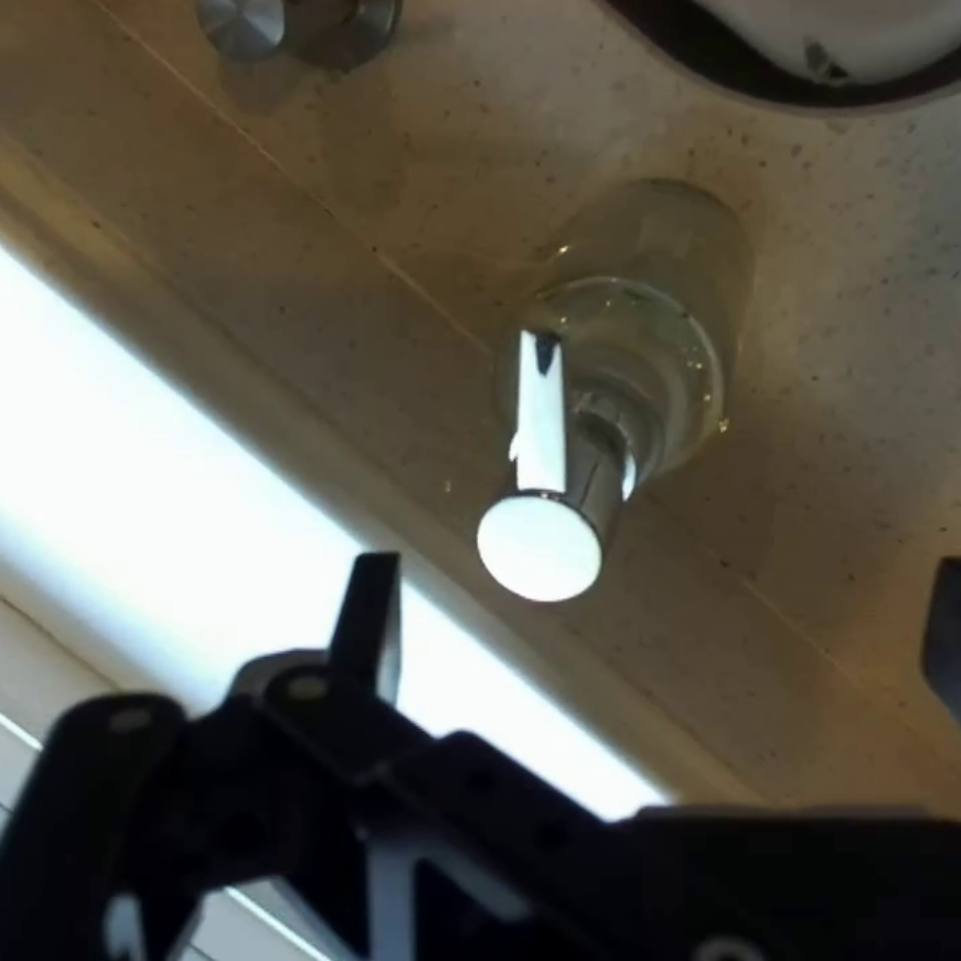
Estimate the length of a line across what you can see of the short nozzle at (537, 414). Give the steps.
Actual span ≈ 3.3 cm
Opposite edges: (537, 333), (537, 490)
Span in pixels = 490 − 333 = 157 px
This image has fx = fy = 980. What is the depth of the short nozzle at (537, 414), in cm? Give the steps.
Depth = focal length × actual span ÷ span in pixels = 980 × 3.3 ÷ 157 = 20.6 cm
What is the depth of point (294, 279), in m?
0.35
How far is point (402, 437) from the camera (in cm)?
33.7
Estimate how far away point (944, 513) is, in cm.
38.8
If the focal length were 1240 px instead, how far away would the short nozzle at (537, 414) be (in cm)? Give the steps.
Depth = focal length × actual span ÷ span in pixels = 1240 × 3.3 ÷ 157 = 26.1 cm
